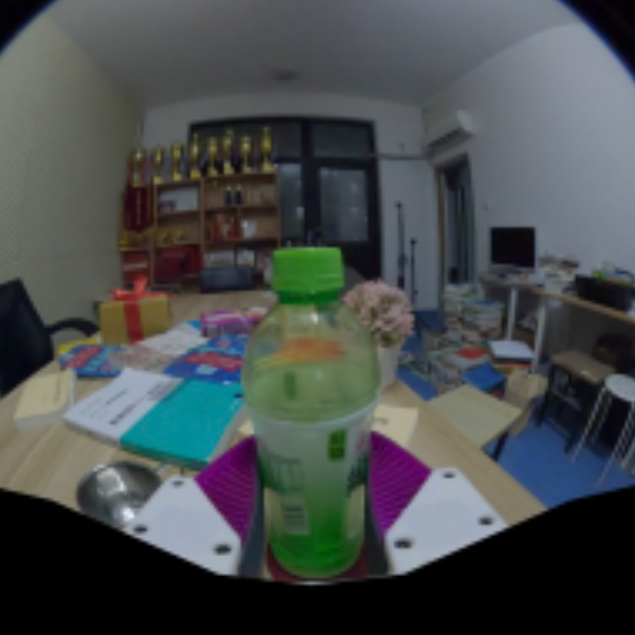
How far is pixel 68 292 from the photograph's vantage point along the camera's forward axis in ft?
5.159

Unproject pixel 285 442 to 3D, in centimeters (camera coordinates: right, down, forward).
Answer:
(-1.1, 4.3, 9.4)

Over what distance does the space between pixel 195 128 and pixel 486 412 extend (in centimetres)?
364.8

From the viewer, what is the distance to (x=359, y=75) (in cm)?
234.4

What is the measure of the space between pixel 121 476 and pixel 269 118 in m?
3.581

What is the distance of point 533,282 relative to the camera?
5.297 feet

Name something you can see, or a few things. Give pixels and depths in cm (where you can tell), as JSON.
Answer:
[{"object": "green-capped bottle", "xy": [312, 416], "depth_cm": 9.0}, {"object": "cluttered office tabletop", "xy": [38, 432]}]

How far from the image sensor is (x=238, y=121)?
271.1 cm

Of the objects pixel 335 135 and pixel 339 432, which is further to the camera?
pixel 335 135

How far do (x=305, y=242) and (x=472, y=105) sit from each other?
97.23 inches

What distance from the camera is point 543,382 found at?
1.441m

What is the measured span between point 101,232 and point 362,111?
3204 mm

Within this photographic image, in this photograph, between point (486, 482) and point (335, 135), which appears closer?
point (486, 482)

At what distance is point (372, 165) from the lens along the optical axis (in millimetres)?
3118

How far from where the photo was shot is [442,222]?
10.640 feet

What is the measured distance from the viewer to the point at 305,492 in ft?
0.328

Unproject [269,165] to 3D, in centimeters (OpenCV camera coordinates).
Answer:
(-51.2, -162.5, 279.2)
